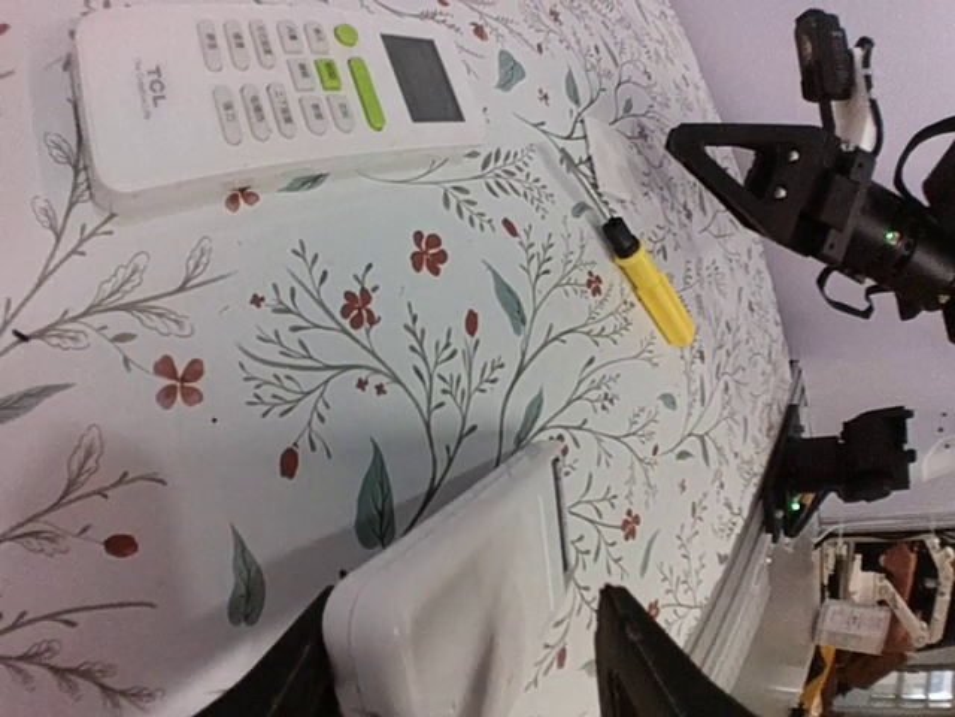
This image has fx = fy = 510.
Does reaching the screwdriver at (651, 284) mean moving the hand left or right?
right

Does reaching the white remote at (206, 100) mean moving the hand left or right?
left

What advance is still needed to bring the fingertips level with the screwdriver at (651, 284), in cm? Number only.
19.2

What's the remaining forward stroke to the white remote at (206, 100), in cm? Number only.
5.9

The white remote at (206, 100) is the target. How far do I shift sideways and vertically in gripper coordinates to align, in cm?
left by 6.7; up by 9.9

